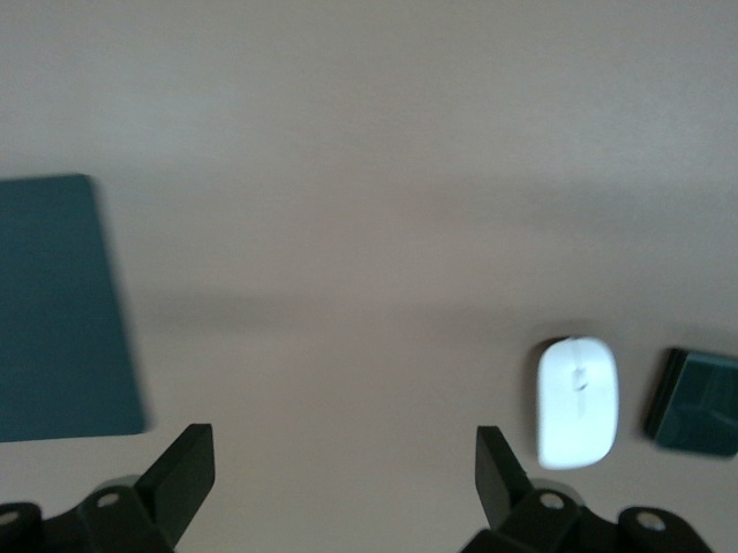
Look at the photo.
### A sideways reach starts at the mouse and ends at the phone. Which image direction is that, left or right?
Right.

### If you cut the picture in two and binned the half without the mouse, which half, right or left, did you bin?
Left.

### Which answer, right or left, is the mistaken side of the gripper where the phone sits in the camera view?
Left.

